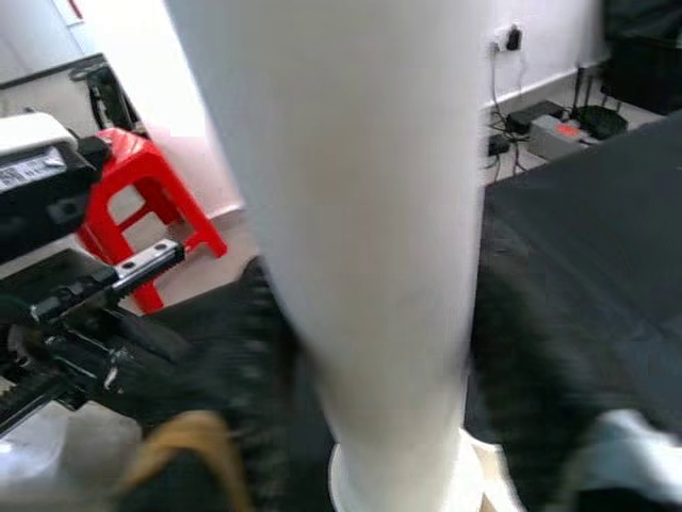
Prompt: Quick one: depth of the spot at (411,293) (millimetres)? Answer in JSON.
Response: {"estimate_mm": 60}

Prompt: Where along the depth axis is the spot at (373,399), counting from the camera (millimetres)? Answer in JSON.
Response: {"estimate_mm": 77}

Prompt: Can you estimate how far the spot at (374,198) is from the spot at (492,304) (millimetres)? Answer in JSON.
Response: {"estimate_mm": 28}

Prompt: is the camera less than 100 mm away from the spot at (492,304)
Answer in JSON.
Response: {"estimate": true}

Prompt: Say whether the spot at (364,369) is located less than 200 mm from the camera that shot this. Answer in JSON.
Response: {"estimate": true}

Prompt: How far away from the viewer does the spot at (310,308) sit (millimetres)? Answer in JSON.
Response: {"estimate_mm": 64}

